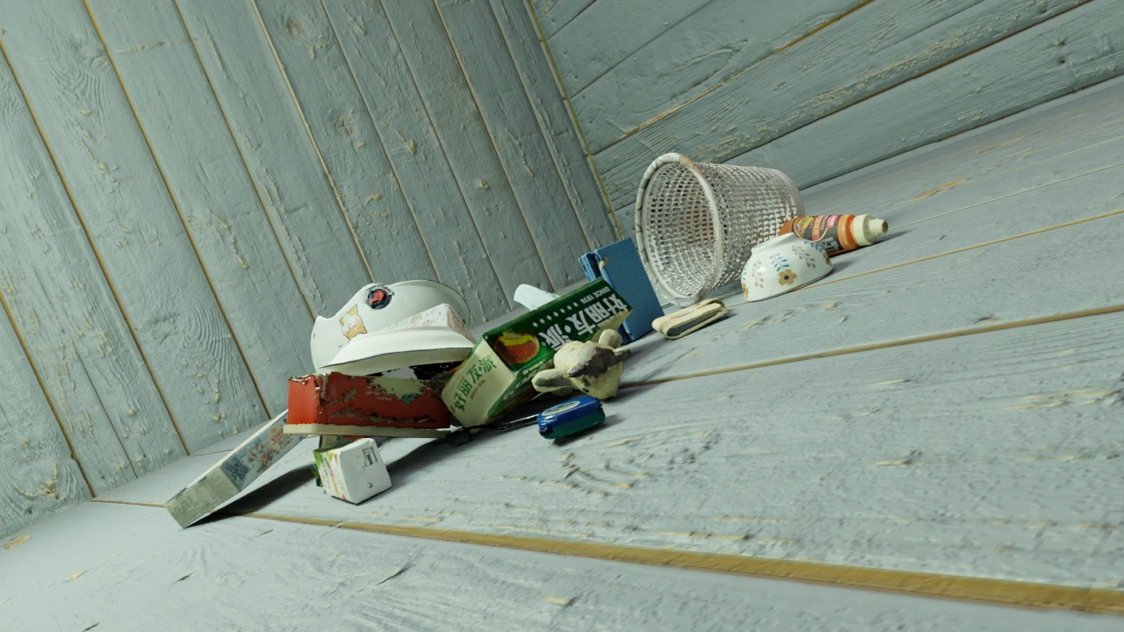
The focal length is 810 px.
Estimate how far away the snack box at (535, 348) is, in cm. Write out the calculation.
Opposite edges: (450, 413), (608, 283)
Actual size ≈ 23.5 cm
Apparent size = √((608 - 450)² + (413 - 283)²) = 205 px
Distance from the camera = focal length · actual size / apparent size = 810 · 23.5 / 205 = 92.9 cm
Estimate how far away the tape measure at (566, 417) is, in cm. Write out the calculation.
Opposite edges: (538, 429), (601, 405)
Actual size ≈ 5.7 cm
Apparent size = √((601 - 538)² + (429 - 405)²) = 67 px
Distance from the camera = focal length · actual size / apparent size = 810 · 5.7 / 67 = 68.9 cm
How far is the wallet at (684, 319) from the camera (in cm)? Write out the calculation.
Opposite edges: (654, 330), (724, 304)
Actual size ≈ 9.4 cm
Apparent size = √((724 - 654)² + (330 - 304)²) = 75 px
Distance from the camera = focal length · actual size / apparent size = 810 · 9.4 / 75 = 101.5 cm
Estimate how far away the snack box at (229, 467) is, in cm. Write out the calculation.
Opposite edges: (176, 522), (290, 434)
Actual size ≈ 19.3 cm
Apparent size = √((290 - 176)² + (522 - 434)²) = 144 px
Distance from the camera = focal length · actual size / apparent size = 810 · 19.3 / 144 = 108.6 cm
